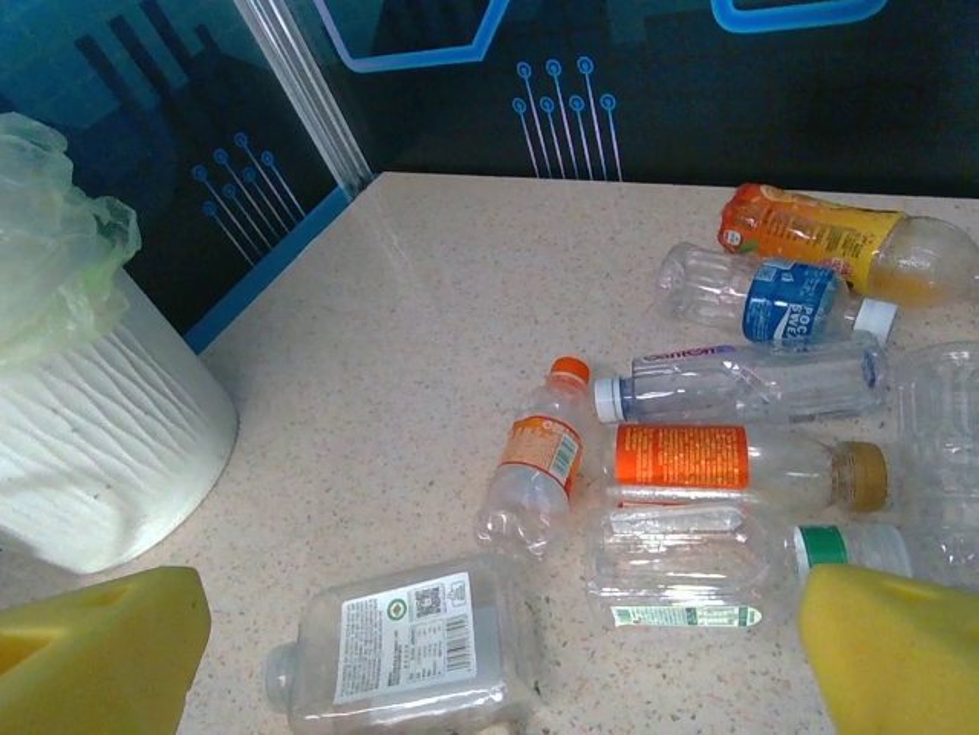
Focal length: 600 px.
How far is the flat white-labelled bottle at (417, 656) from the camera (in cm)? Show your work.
Physical span ≈ 16.1 cm
Edge pixels: (268, 692), (532, 630)
Span in pixels = √((532 − 268)² + (692 − 630)²) = 271 px
Distance from the camera = focal length × physical span ÷ span in pixels = 600 × 16.1 ÷ 271 = 35.6 cm
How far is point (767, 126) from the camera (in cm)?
55.2
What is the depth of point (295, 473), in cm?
52.5
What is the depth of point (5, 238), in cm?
36.1
